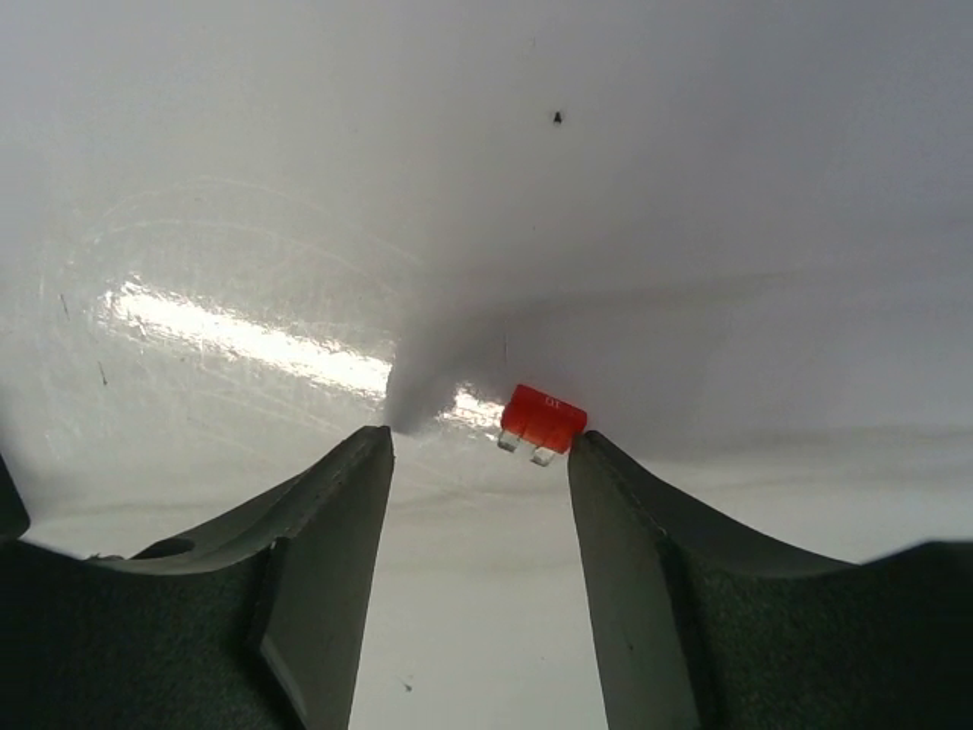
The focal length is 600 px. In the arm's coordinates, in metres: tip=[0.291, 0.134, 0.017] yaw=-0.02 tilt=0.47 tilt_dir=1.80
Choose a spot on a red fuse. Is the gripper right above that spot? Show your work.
Red fuse: pixel (538, 418)
Spot straight below the gripper: (471, 431)
Offset right in the picture ≈ 0.018 m
Offset up in the picture ≈ 0.005 m
Picture right, in the arm's axes = (cos(yaw), sin(yaw)) = (cos(-0.02), sin(-0.02)) = (1.000, -0.020)
Picture up, in the arm's axes = (-sin(yaw), cos(yaw)) = (0.020, 1.000)
Move = offset right × picture right + offset up × picture up = 0.018 × (1.000, -0.020) + 0.005 × (0.020, 1.000) = (0.018, 0.005) m
Goal = tip + move = (0.291, 0.134) + (0.018, 0.005) = (0.309, 0.139) m
Distance to move = √(0.018² + 0.005²) = 0.019 m
Lined up (within 0.02 m)? 0.019 < 0.02, so yes
